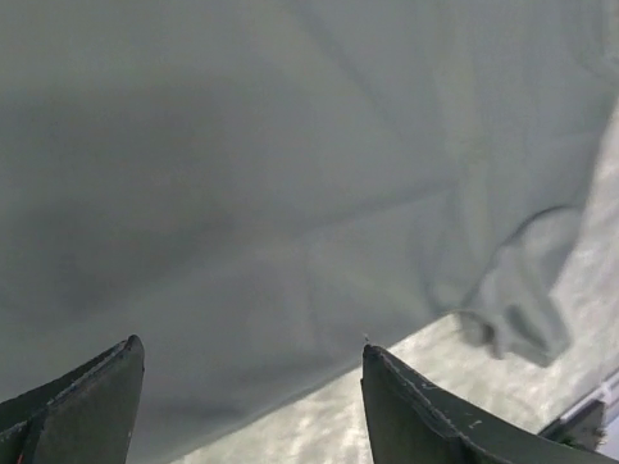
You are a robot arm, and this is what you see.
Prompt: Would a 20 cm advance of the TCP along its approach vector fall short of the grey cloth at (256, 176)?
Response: no

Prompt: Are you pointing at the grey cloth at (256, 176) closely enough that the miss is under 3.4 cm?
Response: yes

